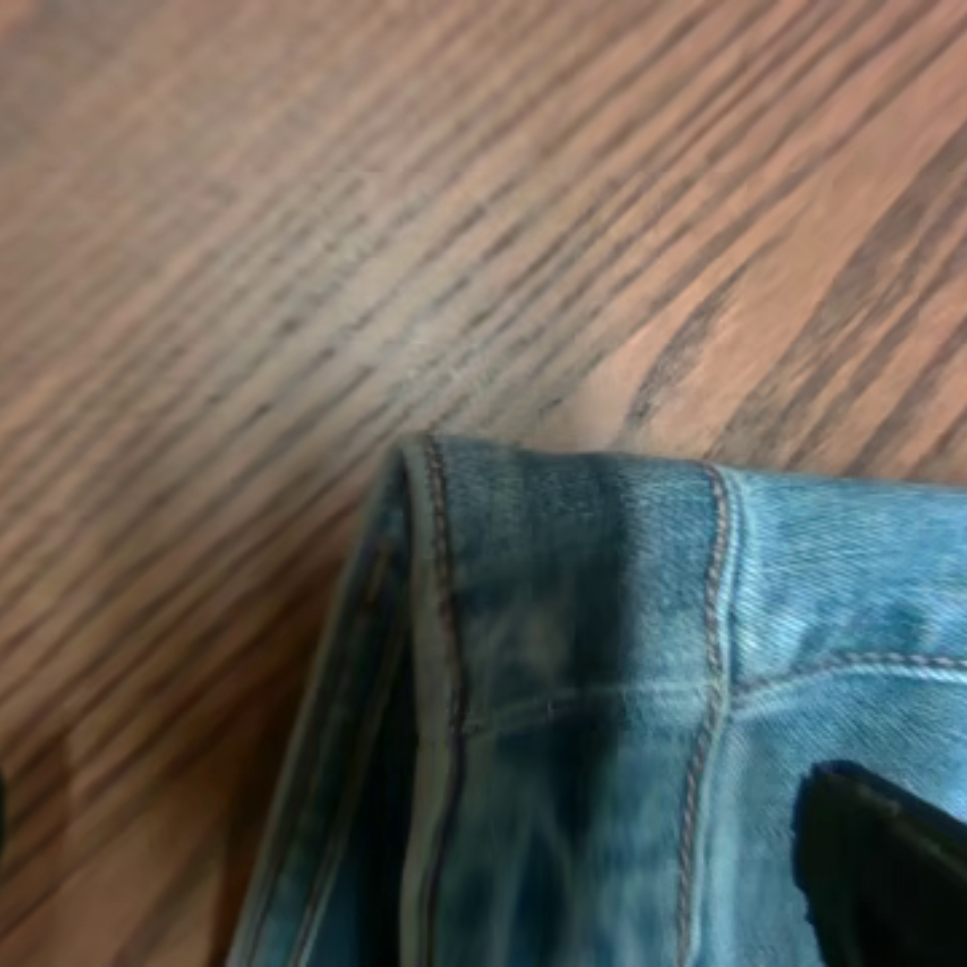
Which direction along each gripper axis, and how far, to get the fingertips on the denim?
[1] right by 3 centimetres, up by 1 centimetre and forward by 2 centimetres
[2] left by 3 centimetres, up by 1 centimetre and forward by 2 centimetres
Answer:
1
